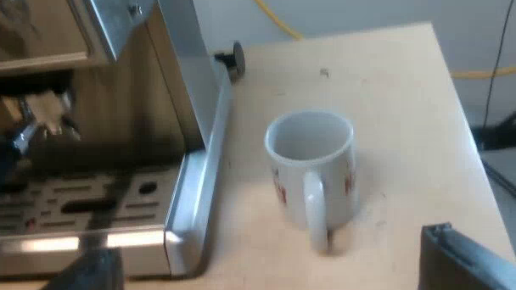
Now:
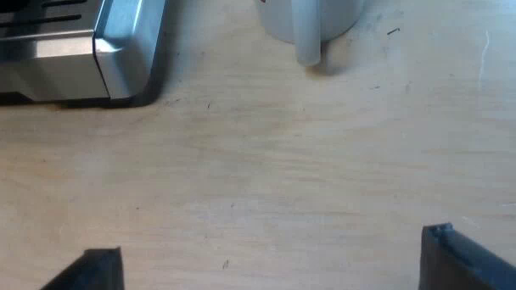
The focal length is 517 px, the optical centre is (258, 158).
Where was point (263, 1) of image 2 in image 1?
[284, 202]
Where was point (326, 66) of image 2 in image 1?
[331, 249]
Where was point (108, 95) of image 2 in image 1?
[170, 272]
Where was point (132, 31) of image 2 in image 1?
[191, 225]
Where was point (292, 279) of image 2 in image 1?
out of view
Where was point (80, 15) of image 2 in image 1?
[154, 214]
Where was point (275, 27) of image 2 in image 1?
[293, 219]
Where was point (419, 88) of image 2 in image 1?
[402, 268]
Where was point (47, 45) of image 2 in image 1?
[130, 236]
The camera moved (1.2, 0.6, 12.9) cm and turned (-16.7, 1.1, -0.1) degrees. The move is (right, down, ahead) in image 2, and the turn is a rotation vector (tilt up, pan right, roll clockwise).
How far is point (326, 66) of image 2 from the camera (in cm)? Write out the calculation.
Match in image 1: (331, 249)
Lens distortion: small
With the camera's turn undone = (331, 249) rotated by (16.7, -1.1, 0.1) degrees = (320, 97)
Disparity in y = 97 - 66 = 31 px
Pixels from centre = 97 - 158 = -61 px
Depth = (focal length × move down - pixels from centre × move ahead) / disparity = (517 × 0.6 - (-61) × 12.9) / 31 = (310.2 - (-786.9)) / 31 = 1097.1 / 31 = 35.4 cm
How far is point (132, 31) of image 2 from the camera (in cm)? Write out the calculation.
Match in image 1: (191, 225)
Lens distortion: small
With the camera's turn undone = (191, 225) rotated by (16.7, -1.1, 0.1) degrees = (180, 73)
Disparity in x = 180 - 132 = 48 px
Pixels from centre = 180 - 258 = -78 px
Depth = (focal length × move right - pixels from centre × move ahead) / disparity = (517 × 1.2 - (-78) × 12.9) / 48 = (620.4 - (-1006.2)) / 48 = 1626.6 / 48 = 33.9 cm
